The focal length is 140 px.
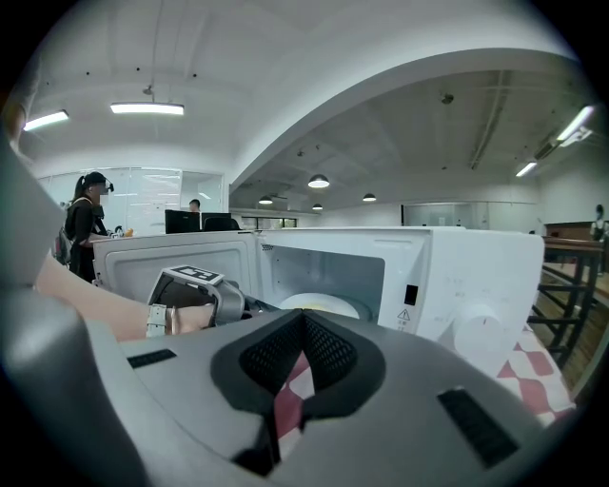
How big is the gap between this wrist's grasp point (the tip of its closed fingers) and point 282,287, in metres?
0.324

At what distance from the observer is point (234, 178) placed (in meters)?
2.783

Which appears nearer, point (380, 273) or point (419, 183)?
point (380, 273)

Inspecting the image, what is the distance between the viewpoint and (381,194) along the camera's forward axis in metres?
5.113

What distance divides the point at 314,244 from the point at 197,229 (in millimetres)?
1642

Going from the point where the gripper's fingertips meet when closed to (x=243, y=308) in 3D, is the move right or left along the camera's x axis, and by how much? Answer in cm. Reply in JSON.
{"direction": "left", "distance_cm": 5.8}

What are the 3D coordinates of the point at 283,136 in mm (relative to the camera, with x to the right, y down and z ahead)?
(-263, -1254, 1463)

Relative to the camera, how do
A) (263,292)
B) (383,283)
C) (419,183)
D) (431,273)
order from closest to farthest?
1. (431,273)
2. (383,283)
3. (263,292)
4. (419,183)

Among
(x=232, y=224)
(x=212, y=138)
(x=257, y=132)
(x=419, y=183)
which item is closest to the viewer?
(x=232, y=224)

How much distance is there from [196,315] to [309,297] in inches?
9.50

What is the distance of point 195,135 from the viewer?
7.466 feet

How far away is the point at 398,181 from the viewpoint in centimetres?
461.7

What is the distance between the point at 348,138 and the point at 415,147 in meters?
1.944

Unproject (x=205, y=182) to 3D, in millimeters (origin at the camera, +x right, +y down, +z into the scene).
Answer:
(-2243, -1361, 2709)

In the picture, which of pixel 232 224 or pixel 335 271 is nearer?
pixel 335 271

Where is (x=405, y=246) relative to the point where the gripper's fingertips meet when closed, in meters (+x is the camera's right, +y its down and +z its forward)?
(0.110, -0.049, 0.024)

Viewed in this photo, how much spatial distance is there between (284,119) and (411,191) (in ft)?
16.674

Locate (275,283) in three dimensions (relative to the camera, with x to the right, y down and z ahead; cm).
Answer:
(-8.4, 11.5, 39.1)

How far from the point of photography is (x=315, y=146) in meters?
3.157

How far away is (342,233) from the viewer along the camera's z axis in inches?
7.23

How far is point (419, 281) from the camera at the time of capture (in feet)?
0.396

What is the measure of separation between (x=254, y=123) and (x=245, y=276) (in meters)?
2.988

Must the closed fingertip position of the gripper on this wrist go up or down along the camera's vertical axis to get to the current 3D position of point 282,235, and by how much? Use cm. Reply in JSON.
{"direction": "up", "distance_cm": 6.8}

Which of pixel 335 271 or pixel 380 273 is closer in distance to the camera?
pixel 380 273

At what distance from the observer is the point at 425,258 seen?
0.111 meters

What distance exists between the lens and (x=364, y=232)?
0.529 ft

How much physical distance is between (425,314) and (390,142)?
173.21 inches
